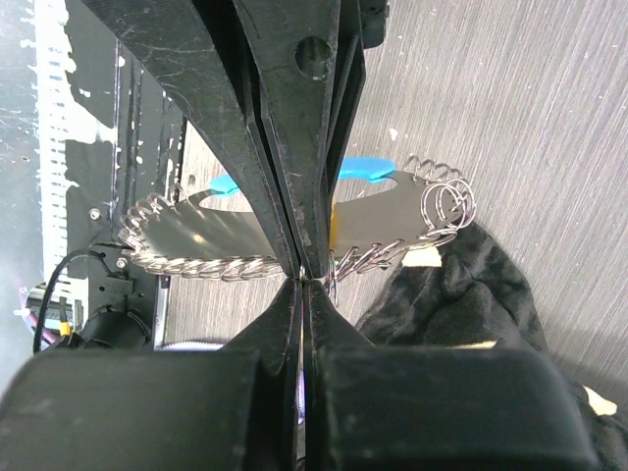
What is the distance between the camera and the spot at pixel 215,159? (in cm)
36.7 cm

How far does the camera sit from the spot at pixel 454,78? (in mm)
349 mm

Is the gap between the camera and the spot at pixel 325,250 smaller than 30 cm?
yes

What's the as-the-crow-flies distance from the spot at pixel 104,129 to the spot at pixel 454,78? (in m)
0.324 m

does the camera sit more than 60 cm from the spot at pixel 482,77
no

